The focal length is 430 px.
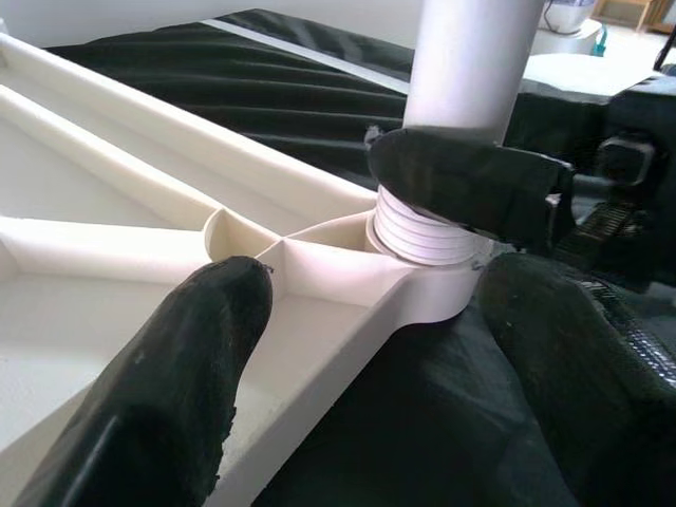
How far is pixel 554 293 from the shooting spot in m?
0.073

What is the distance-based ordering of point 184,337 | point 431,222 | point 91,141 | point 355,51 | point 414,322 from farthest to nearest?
1. point 355,51
2. point 91,141
3. point 414,322
4. point 431,222
5. point 184,337

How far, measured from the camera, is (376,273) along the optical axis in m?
0.176

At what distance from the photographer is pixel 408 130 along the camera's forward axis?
152mm

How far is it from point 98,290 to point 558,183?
19.3cm

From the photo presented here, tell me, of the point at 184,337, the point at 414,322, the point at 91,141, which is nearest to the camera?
the point at 184,337

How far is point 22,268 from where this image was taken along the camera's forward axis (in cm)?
20.4

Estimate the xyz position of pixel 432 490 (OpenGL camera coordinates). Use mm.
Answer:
(32, -78, -140)

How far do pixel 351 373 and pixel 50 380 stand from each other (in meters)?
0.115

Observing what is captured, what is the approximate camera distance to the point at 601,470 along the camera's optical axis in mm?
63

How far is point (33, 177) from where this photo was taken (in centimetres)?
24.6

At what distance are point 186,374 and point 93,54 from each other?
1.567 ft

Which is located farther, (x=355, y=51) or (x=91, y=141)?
(x=355, y=51)

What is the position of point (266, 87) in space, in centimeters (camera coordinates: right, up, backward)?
(-6.5, 15.6, -37.7)

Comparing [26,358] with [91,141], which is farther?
[91,141]

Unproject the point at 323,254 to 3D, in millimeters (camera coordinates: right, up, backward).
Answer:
(-6, 2, -179)

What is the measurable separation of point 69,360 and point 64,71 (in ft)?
0.864

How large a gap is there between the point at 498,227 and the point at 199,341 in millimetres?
106

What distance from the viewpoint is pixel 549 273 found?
0.077 metres

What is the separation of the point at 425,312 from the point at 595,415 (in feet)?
0.420

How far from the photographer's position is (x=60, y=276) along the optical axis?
0.201m

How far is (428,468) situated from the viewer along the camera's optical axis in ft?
0.477

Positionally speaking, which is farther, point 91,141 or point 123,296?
point 91,141
